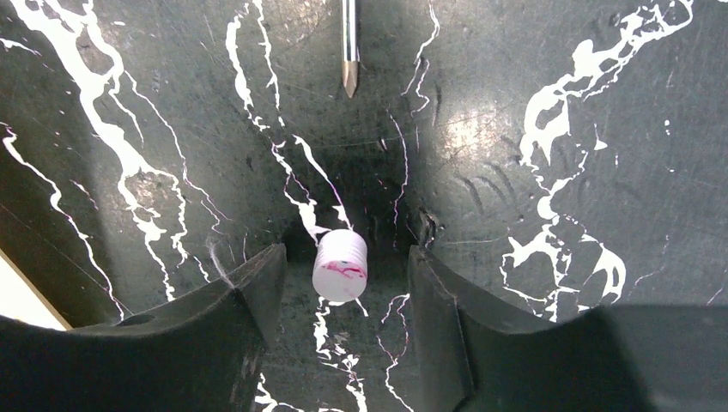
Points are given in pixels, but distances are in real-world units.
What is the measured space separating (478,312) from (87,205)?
0.151m

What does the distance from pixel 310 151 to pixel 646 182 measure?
126 millimetres

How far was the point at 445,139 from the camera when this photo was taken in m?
0.132

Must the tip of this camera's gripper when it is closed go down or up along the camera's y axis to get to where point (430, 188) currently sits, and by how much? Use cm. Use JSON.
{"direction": "up", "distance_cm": 2.6}

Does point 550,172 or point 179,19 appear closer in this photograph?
point 179,19

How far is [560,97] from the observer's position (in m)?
0.125

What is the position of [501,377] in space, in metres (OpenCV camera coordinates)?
(0.020, 0.025, 0.054)

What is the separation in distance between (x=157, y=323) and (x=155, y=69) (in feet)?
0.296

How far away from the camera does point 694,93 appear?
124 millimetres

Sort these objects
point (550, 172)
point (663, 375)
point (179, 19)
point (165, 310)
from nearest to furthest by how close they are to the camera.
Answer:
point (663, 375) → point (165, 310) → point (179, 19) → point (550, 172)

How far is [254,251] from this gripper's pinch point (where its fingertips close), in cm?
3.8

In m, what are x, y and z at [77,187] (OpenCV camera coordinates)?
(-0.111, -0.009, 0.142)

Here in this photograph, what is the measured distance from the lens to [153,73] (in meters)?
0.123

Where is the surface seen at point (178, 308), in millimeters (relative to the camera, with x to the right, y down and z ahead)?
(-42, 22, 83)

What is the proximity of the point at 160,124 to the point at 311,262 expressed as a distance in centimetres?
7.6

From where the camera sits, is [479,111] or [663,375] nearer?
[663,375]

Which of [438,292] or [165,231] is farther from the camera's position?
[165,231]

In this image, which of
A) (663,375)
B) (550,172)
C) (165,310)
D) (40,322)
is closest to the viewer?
(663,375)

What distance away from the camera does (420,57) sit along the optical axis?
0.394ft

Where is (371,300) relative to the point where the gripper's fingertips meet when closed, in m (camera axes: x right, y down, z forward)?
(0.011, 0.023, 0.016)

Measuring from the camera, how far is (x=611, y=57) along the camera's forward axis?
4.71 inches

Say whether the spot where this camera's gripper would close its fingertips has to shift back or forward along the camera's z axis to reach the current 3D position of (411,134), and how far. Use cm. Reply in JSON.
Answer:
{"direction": "back", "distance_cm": 1.8}

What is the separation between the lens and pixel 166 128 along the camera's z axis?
0.431 feet

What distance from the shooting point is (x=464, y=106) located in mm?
127

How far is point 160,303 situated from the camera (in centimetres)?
16.7

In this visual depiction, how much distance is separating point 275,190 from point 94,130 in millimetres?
67

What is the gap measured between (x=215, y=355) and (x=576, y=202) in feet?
0.441
